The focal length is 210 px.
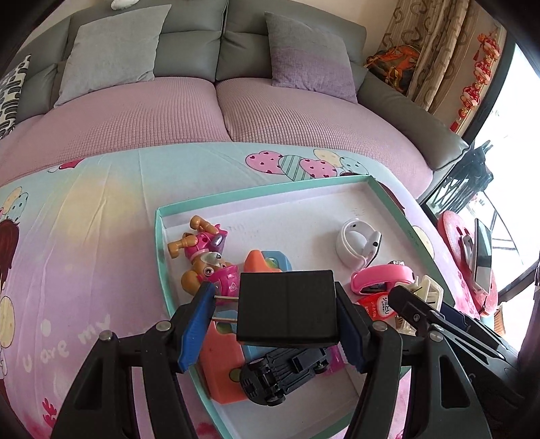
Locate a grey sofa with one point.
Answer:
(189, 49)

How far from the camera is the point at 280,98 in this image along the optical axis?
1.700 feet

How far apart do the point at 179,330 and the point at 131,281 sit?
118mm

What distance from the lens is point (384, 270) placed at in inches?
6.29

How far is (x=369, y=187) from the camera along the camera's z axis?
29.0cm

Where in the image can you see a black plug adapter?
(287, 307)

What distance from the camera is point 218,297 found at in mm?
108

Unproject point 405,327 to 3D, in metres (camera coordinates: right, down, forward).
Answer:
(0.111, 0.085, 0.126)

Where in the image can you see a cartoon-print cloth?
(84, 236)

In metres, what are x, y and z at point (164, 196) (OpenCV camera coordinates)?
(-0.119, -0.027, 0.214)

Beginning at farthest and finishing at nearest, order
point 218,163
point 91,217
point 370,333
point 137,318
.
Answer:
1. point 218,163
2. point 91,217
3. point 137,318
4. point 370,333

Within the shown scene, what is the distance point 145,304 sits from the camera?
0.466 feet

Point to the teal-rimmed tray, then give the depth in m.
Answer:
[162,215], 0.174 m

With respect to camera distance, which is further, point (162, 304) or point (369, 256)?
point (369, 256)

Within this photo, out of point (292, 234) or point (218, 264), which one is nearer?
point (218, 264)

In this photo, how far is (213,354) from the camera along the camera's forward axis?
115 mm

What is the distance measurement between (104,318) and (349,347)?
0.611 feet

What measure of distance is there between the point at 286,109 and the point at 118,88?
52.6 centimetres

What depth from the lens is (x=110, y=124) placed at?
0.299m

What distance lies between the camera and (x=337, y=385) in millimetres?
130

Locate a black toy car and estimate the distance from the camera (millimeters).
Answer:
[283, 375], 109 millimeters

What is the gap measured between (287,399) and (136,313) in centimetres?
14.4
